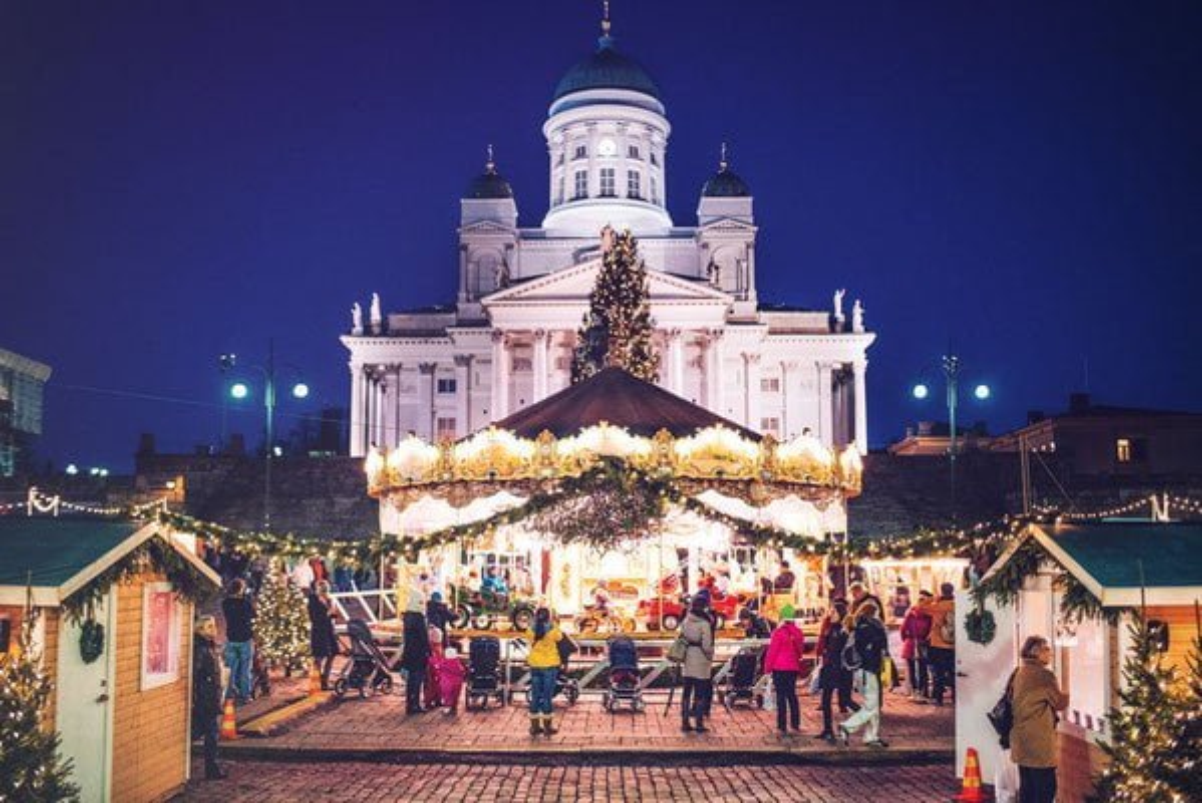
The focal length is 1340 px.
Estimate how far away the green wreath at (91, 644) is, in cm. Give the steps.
Edge pixels: (91, 617), (91, 663)
True size ≈ 36.3 cm
Size in pixels = 663 − 617 = 46 px
Depth = focal length × true size ÷ size in pixels = 1340 × 36.3 ÷ 46 = 1057.4 cm
